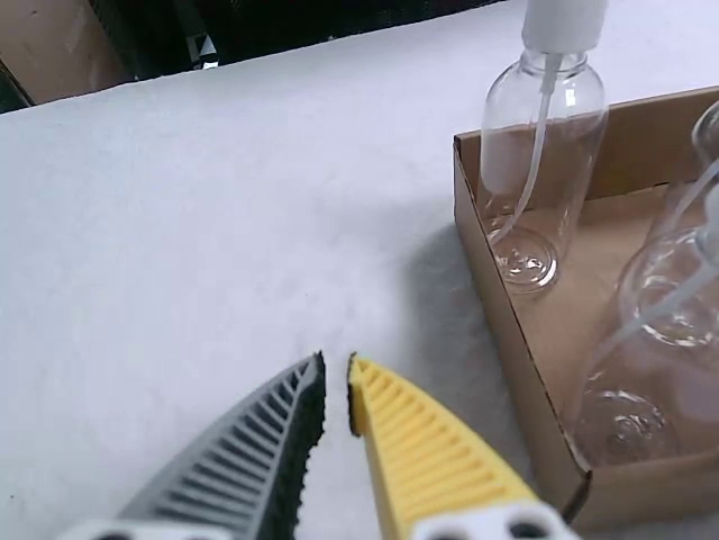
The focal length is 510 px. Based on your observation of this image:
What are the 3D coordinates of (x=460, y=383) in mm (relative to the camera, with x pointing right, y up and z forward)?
(40, -45, 205)

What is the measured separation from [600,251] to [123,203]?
0.887ft

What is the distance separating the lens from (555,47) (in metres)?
0.158

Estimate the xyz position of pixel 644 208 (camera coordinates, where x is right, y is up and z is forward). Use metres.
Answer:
(0.135, 0.030, 0.242)

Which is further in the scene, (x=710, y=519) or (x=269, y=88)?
(x=269, y=88)

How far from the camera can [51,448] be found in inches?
8.60

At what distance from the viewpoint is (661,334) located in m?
0.199

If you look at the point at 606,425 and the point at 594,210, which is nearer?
the point at 606,425

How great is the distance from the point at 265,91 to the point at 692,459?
334 millimetres

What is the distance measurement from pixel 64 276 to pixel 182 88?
0.589 ft

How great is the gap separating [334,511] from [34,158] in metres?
0.332

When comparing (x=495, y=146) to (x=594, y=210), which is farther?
(x=594, y=210)

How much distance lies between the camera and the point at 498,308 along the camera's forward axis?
0.188 meters

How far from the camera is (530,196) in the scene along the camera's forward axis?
0.190m

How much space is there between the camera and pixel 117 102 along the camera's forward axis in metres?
0.392

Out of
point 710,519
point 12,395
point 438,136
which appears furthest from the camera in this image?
point 438,136

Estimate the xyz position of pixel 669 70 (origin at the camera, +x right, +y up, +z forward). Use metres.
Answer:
(0.183, 0.119, 0.301)

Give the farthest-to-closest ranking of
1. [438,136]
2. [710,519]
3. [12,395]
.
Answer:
[438,136] → [12,395] → [710,519]

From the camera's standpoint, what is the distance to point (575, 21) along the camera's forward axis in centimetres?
15.1

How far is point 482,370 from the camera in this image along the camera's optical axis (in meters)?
0.207

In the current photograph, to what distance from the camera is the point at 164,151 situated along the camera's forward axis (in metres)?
0.341

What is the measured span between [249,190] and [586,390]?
0.684 ft

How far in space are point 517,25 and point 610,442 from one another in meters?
0.297
